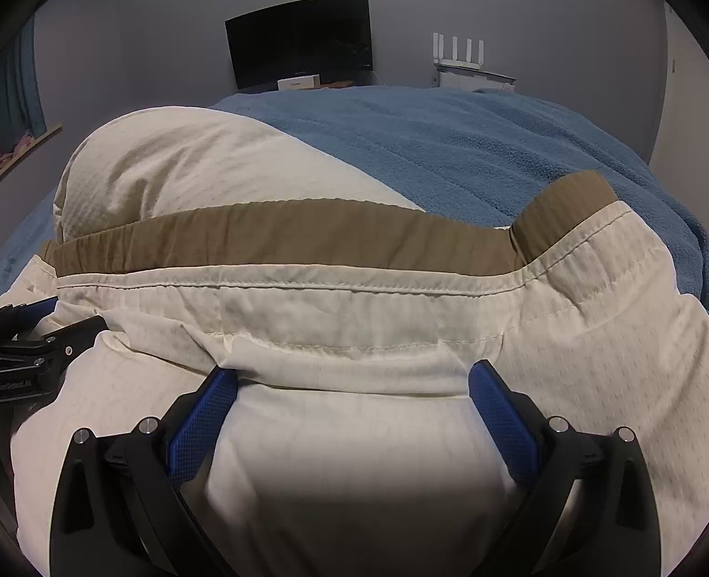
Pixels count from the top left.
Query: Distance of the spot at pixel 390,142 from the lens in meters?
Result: About 0.26 meters from the camera.
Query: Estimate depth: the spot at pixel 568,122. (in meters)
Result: The spot at pixel 568,122 sits about 0.31 meters away.
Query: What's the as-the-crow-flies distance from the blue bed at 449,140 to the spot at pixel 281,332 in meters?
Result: Straight line: 0.26 meters.
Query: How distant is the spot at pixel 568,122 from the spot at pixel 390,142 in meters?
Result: Around 0.35 meters.
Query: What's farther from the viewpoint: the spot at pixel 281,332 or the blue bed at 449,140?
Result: The blue bed at 449,140 is the farther one.
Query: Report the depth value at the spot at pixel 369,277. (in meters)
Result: Close to 0.12 meters.
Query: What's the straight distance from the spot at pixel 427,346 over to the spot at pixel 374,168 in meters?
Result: ~0.18 meters
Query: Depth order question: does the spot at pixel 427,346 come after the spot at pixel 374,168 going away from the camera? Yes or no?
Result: no
